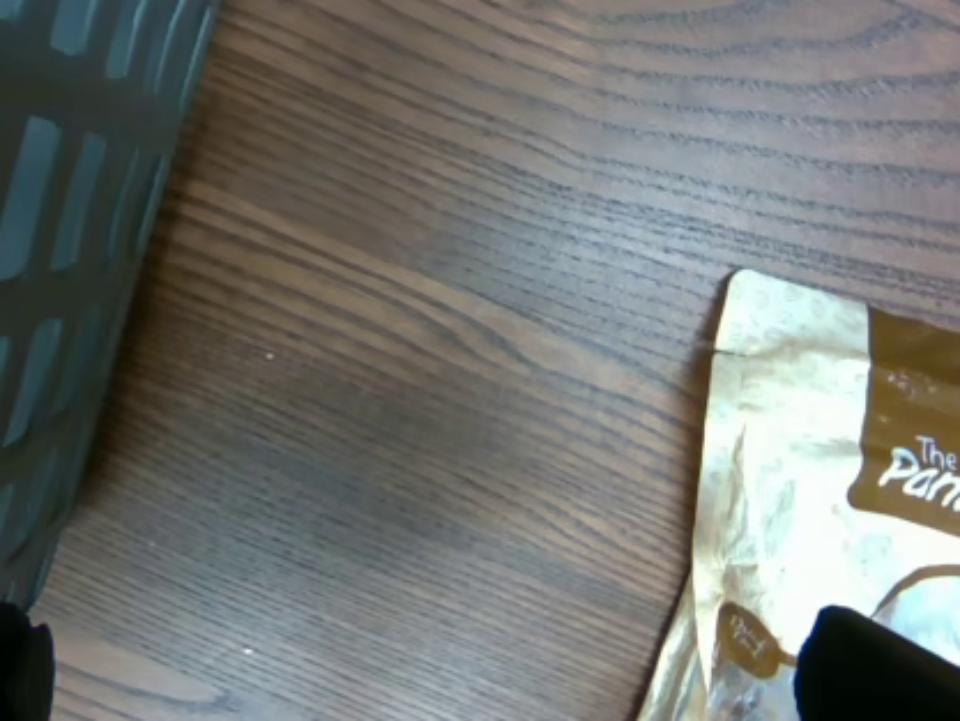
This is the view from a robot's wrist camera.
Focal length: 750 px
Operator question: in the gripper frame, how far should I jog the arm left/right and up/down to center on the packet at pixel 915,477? 0.159m to the right, then 0.054m down
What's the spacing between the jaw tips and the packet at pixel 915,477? 0.207m
